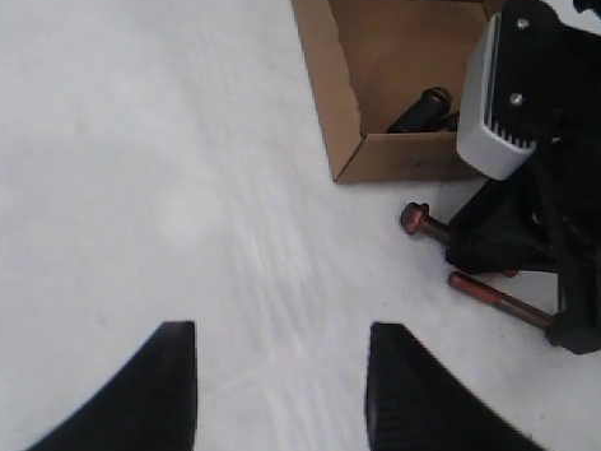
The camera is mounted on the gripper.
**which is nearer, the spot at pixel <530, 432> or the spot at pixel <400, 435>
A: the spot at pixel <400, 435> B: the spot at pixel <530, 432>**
A

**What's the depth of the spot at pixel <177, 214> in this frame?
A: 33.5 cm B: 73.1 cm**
A

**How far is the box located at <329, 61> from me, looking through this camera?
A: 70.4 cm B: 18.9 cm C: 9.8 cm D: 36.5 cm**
D

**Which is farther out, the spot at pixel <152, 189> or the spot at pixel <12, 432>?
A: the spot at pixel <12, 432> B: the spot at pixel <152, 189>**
B

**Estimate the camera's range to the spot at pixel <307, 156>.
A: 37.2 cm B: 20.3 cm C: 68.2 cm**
A

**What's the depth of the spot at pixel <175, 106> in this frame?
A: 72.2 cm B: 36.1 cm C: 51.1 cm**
B

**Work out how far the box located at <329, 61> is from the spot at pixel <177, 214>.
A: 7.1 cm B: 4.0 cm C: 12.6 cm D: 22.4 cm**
C

